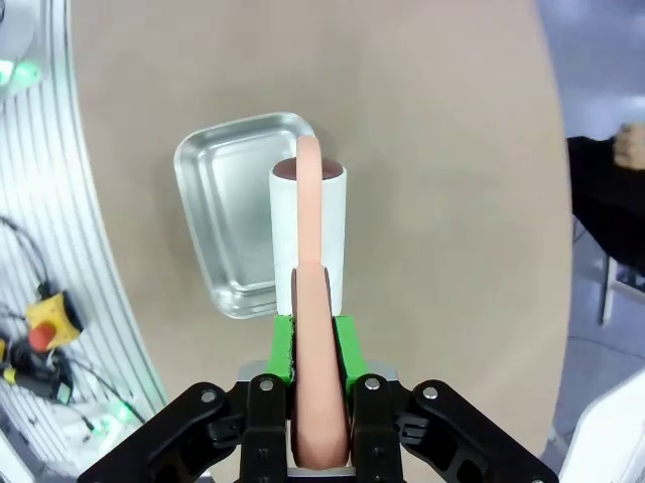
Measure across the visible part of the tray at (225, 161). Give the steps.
True size: about 17.0 cm
Opposite edges: (211, 296), (249, 118)
Apparent size = sqrt((249 - 211)^2 + (296 - 118)^2) = 182 px
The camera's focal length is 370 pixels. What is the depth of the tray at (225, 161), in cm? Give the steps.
Distance = focal length * true size / apparent size = 370 * 17.0 / 182 = 34.6 cm
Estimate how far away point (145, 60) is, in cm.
32.8
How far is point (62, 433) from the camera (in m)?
0.565
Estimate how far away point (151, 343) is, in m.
0.401
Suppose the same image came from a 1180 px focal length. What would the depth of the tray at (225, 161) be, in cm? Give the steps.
Distance = focal length * true size / apparent size = 1180 * 17.0 / 182 = 110.2 cm
